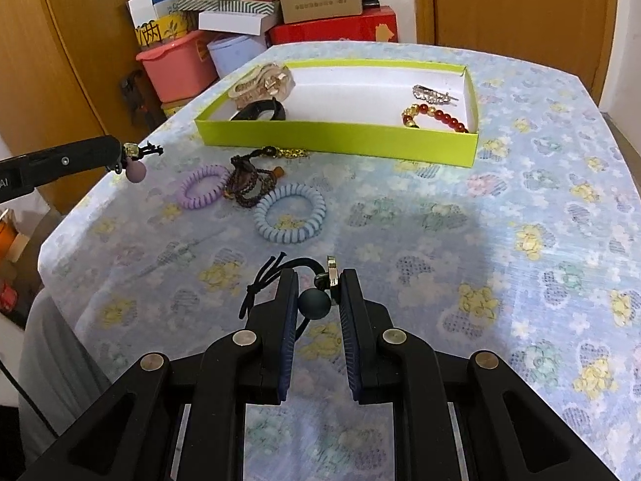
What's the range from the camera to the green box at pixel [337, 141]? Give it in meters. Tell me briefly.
The estimated depth of the green box at pixel [337, 141] from the camera is 0.252 meters.
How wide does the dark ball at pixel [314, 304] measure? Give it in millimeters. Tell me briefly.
Side to side, the width of the dark ball at pixel [314, 304] is about 13 millimeters.
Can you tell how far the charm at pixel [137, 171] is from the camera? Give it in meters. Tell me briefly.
Measured from the camera, the charm at pixel [137, 171] is 0.176 meters away.
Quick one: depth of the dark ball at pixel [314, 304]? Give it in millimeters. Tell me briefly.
The dark ball at pixel [314, 304] has a depth from the camera of 114 millimeters.
